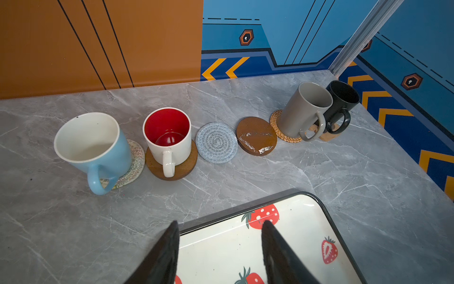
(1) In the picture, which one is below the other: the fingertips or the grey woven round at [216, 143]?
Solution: In the picture, the fingertips are below the grey woven round at [216, 143].
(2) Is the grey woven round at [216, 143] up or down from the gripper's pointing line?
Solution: For pointing at the grey woven round at [216, 143], the required vertical shift in the end effector's frame is down.
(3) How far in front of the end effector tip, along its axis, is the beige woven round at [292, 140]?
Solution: Along where the gripper points, the separation between its tips and the beige woven round at [292, 140] is 32.0 centimetres.
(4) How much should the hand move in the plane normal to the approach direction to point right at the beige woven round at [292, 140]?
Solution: To line the gripper up with the beige woven round at [292, 140] in its own frame, it should move 19.7 centimetres right and 10.8 centimetres down.
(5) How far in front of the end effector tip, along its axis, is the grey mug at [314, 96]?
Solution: Along where the gripper points, the separation between its tips and the grey mug at [314, 96] is 33.1 centimetres.
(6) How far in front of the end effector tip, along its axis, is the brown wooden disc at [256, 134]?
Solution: Along where the gripper points, the separation between its tips and the brown wooden disc at [256, 134] is 31.2 centimetres.
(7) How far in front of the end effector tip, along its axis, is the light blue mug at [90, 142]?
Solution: Along where the gripper points, the separation between its tips and the light blue mug at [90, 142] is 19.2 centimetres.
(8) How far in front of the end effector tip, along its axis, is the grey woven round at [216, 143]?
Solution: Along where the gripper points, the separation between its tips and the grey woven round at [216, 143] is 28.1 centimetres.
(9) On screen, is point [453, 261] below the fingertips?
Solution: Yes.
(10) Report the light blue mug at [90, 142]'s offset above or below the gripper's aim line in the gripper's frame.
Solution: The up/down offset of the light blue mug at [90, 142] from the tool axis, in the tool frame, is 4.4 centimetres down.
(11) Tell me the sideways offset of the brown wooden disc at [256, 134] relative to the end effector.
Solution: The lateral move that lines the hand up with the brown wooden disc at [256, 134] is 9.5 centimetres right.
